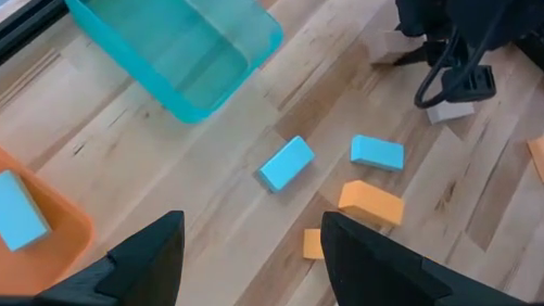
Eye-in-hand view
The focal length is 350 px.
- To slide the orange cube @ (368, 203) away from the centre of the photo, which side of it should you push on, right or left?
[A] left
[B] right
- [A]
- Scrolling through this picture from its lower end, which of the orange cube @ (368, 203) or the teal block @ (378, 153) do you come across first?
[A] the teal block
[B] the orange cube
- [B]
